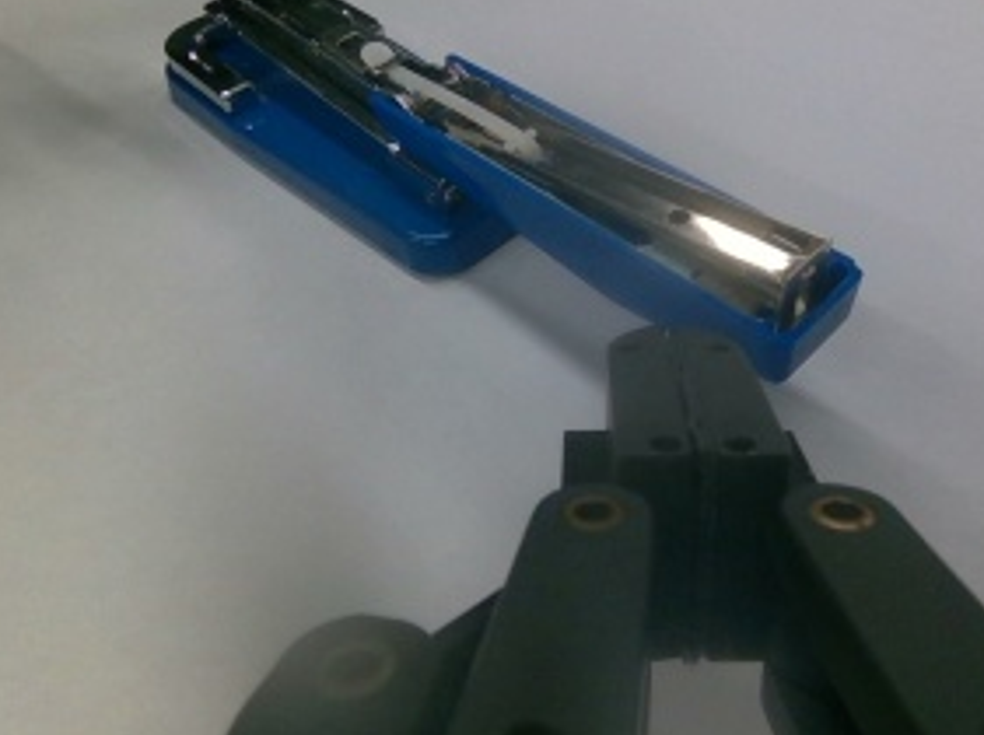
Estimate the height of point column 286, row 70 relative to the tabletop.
2.3 cm
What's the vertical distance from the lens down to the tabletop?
12.8 cm
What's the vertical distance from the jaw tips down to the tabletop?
3.6 cm
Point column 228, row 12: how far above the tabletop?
2.6 cm
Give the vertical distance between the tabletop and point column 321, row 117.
1.5 cm
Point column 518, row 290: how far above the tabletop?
0.0 cm
